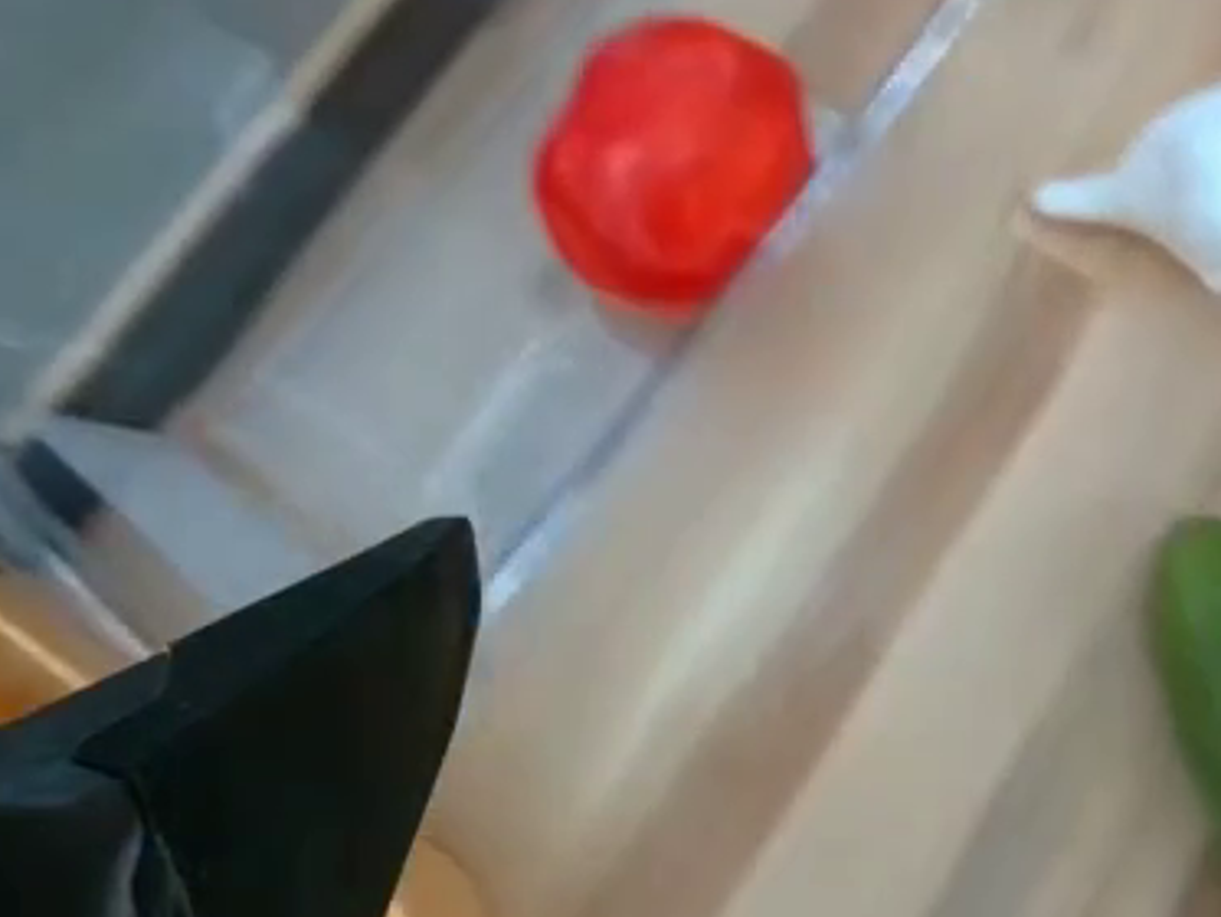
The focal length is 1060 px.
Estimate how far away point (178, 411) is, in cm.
32.6
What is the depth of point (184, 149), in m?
0.33
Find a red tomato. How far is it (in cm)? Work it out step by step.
Location: (672, 152)
Edge pixels: (603, 292), (742, 37)
Apparent size = sqrt((742 - 603)**2 + (292 - 37)**2) = 290 px
True size ~ 7.7 cm
Depth = focal length * true size / apparent size = 1060 * 7.7 / 290 = 28.1 cm
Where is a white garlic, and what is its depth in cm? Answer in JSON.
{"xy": [1202, 185], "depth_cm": 27.7}
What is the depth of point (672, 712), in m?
0.30
